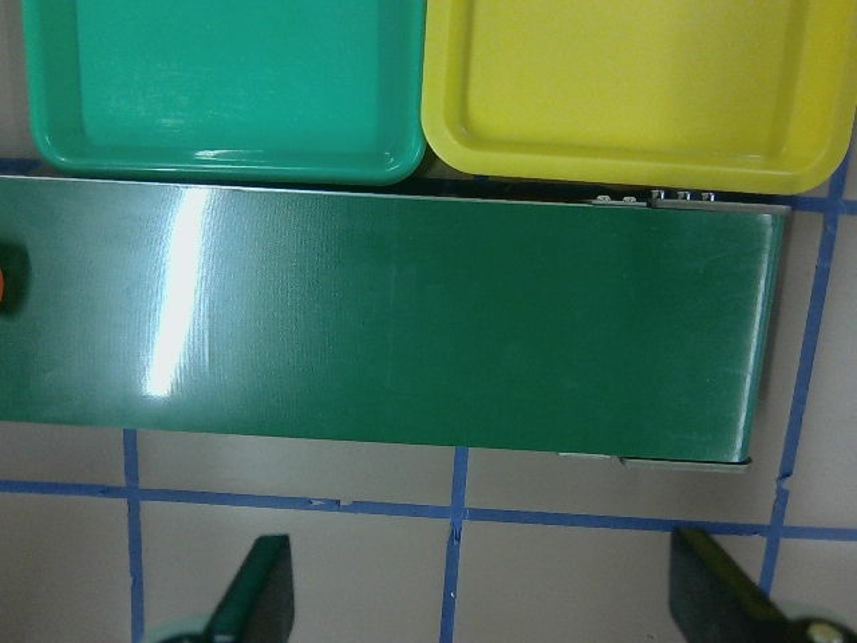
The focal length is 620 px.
> With the camera turning rightward, would whatever is at the centre of the current view leave the shot earlier or later than the yellow tray at pixel (715,94)?
earlier
> Suppose you trimmed away the right half of the picture. Would most of the green tray at pixel (284,90) remain?
yes
